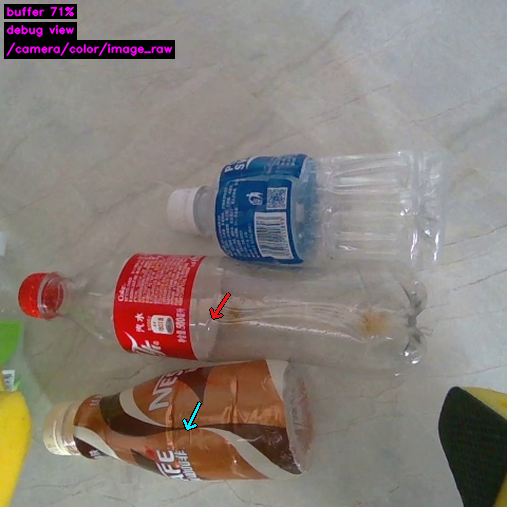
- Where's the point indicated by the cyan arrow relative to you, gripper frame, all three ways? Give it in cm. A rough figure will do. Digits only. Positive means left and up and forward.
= [2, -10, 8]
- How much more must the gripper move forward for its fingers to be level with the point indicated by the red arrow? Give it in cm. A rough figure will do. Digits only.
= 12
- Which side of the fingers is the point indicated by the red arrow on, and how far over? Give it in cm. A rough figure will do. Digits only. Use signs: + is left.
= 1
